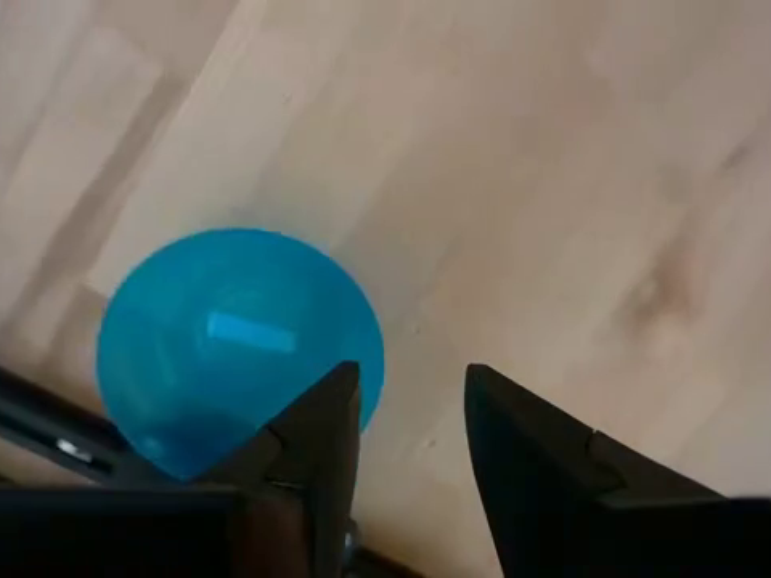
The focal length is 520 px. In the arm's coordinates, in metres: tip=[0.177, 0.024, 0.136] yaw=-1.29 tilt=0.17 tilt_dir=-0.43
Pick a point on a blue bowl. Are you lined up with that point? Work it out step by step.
Blue bowl: pixel (238, 313)
Where the gripper would land: (350, 266)
Gap right in the picture ≈ -0.054 m
Gap up in the picture ≈ -0.019 m
Picture right, in the arm's axes = (cos(yaw), sin(yaw)) = (cos(-1.29), sin(-1.29)) = (0.277, -0.961)
Picture up, in the arm's axes = (-sin(yaw), cos(yaw)) = (0.961, 0.277)
Move = gap right × picture right + gap up × picture up = -0.054 × (0.277, -0.961) + (-0.019) × (0.961, 0.277) = (-0.033, 0.047) m
Target = tip + move = (0.177, 0.024) + (-0.033, 0.047) = (0.144, 0.071) m
Length of the move = √((-0.033)² + 0.047²) = 0.057 m
Lined up (within 0.02 m)? 0.057 ≥ 0.02, so no
